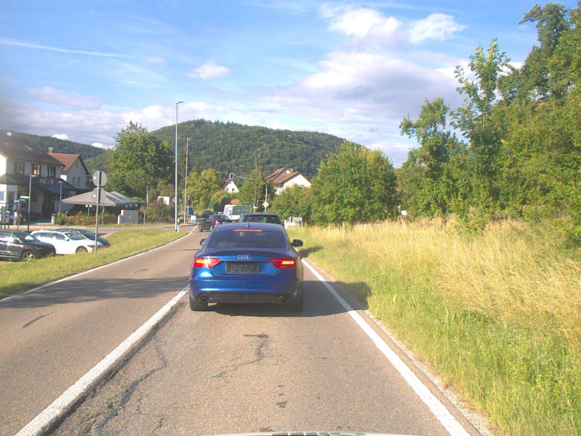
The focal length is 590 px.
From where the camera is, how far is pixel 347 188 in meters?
41.8

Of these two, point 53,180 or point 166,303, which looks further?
point 53,180

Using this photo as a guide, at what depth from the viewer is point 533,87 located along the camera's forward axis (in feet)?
168

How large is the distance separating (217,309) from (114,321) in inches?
59.1

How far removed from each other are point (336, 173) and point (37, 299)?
33870 mm

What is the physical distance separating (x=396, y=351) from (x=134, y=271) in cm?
1020

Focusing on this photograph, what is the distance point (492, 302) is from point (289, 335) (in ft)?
9.91

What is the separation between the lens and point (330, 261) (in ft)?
58.1

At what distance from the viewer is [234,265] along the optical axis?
8.71m

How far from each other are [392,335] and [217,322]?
8.28 ft

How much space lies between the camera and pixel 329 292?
469 inches

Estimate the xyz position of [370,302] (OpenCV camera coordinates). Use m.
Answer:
(1.40, 1.40, 10.19)

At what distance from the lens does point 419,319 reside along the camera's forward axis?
26.3 feet

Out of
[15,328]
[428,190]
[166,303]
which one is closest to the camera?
[15,328]

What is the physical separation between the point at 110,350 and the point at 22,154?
72963mm

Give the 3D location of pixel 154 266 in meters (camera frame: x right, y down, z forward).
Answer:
(-3.94, 1.36, 17.04)

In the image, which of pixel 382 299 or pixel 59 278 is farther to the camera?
pixel 59 278

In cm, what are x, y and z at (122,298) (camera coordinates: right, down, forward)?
(-307, 139, 1067)

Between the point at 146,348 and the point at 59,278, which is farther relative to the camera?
the point at 59,278

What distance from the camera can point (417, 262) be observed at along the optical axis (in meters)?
14.3

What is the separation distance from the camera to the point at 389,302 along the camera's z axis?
9.72 meters

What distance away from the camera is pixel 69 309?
930 cm

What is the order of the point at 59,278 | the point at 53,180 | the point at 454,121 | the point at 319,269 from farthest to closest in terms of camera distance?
the point at 53,180, the point at 454,121, the point at 319,269, the point at 59,278
